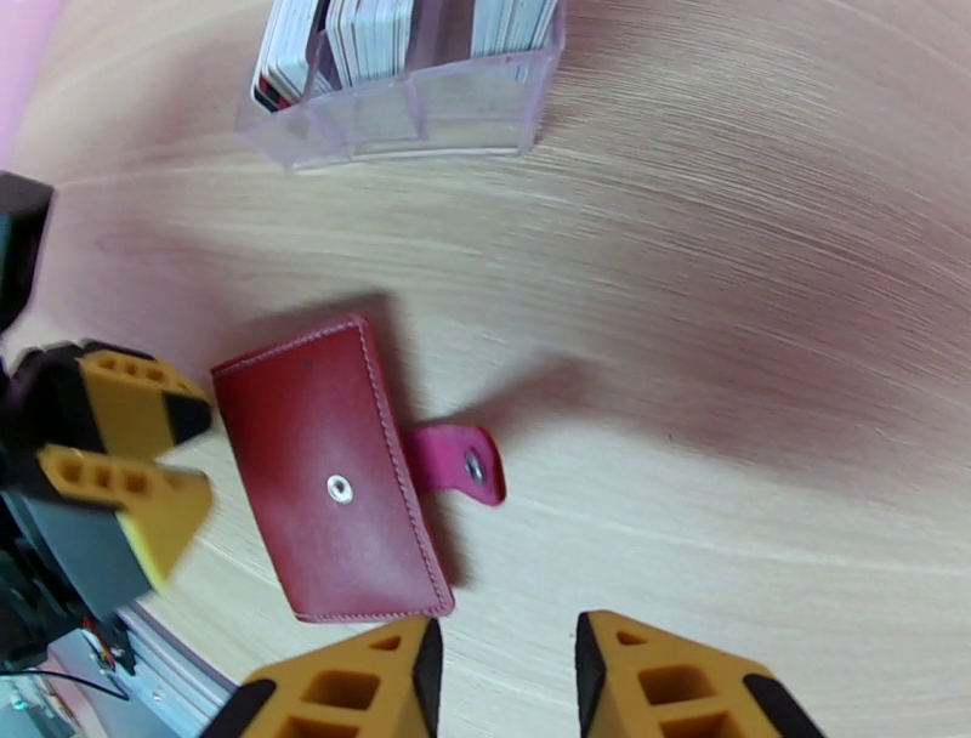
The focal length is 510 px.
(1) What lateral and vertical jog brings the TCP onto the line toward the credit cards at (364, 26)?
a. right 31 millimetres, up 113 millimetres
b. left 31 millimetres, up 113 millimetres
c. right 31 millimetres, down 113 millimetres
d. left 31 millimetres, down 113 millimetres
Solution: b. left 31 millimetres, up 113 millimetres
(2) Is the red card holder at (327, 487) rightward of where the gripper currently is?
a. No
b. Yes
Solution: a. No
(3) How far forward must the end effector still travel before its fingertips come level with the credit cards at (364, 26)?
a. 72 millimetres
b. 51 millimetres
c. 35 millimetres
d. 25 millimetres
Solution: b. 51 millimetres
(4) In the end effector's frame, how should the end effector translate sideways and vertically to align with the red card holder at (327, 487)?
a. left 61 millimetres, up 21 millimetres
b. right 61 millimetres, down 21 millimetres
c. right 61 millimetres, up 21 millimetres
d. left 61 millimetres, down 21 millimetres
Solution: d. left 61 millimetres, down 21 millimetres
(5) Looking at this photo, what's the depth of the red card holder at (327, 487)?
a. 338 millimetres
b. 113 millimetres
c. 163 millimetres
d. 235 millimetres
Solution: c. 163 millimetres
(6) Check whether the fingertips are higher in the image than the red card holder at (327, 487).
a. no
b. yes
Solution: a. no
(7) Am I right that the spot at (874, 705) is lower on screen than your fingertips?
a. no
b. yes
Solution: b. yes
